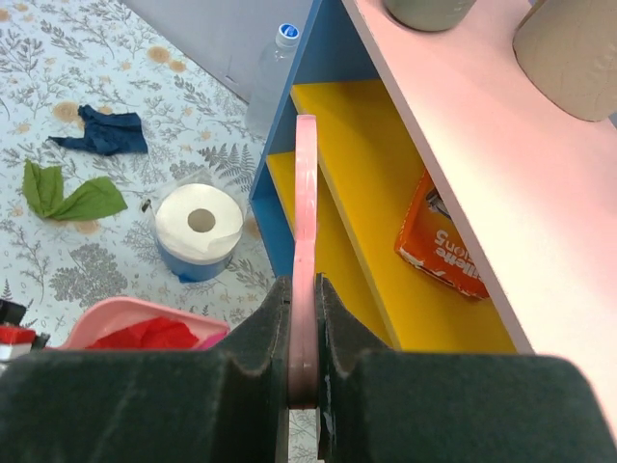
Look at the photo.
Prompt: Give the pixel coordinates of the dark blue scrap. If something is missing from the image, reply "can't see it".
Response: (106,132)

Prompt: Is distance camera to the spot at (570,215) smaller than 100 millimetres?
Response: no

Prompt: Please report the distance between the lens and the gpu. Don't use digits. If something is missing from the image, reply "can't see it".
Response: can't see it

Prompt: Does the gap between the lens and the spot at (463,41) exceed 100 millimetres?
Response: yes

Prompt: How far do you reckon the spot at (480,238) is from the loose green scrap at (72,198)? Don't use digits. If something is missing from the image, reply "can't see it".
Response: five hundred forty-three millimetres

Prompt: Pick the nearer of the shelf at (463,145) and the spot at (155,247). If something is missing from the image, reply "can't see it".
Response: the shelf at (463,145)

